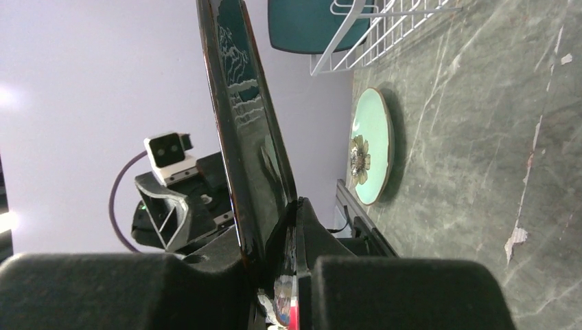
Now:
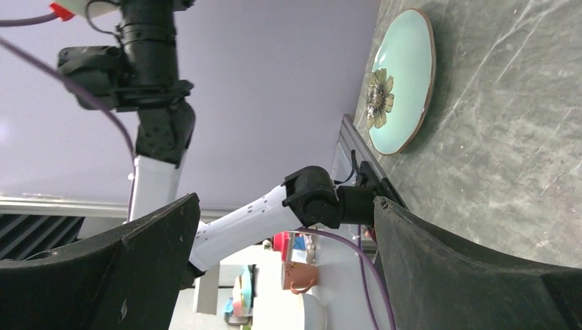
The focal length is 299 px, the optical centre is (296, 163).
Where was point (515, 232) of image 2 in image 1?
[463, 244]
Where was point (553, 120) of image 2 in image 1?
[465, 152]
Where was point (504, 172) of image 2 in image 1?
[447, 197]
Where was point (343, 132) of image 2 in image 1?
[338, 195]
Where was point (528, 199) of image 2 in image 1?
[464, 215]
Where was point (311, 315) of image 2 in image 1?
out of view
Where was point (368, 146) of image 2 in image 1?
[358, 202]
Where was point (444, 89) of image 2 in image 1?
[402, 143]
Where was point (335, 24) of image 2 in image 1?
[319, 105]
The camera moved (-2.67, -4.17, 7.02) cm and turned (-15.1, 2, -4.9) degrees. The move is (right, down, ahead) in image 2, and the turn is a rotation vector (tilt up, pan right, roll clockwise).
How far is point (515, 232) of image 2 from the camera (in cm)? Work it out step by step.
Same point in image 1: (463, 244)
Lens distortion: small
With the camera's turn undone = (463, 244) rotated by (15.1, -2, 4.9) degrees = (439, 175)
Parallax in x = 439 − 515 = -76 px
Pixels from centre = 439 − 296 = 143 px
Depth = (focal length × move right − pixels from centre × move ahead) / parallax = (299 × (-2.67) − 143 × 7.02) / (-76) = (-798.33 − 1003.86) / (-76) = -1802.19 / (-76) = 23.7 cm
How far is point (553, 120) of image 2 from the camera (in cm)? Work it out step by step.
Same point in image 1: (465, 152)
Lens distortion: small
With the camera's turn undone = (465, 152) rotated by (15.1, -2, 4.9) degrees = (461, 86)
Parallax in x = 461 − 553 = -92 px
Pixels from centre = 461 − 296 = 165 px
Depth = (focal length × move right − pixels from centre × move ahead) / parallax = (299 × (-2.67) − 165 × 7.02) / (-92) = (-798.33 − 1158.3) / (-92) = -1956.63 / (-92) = 21.3 cm
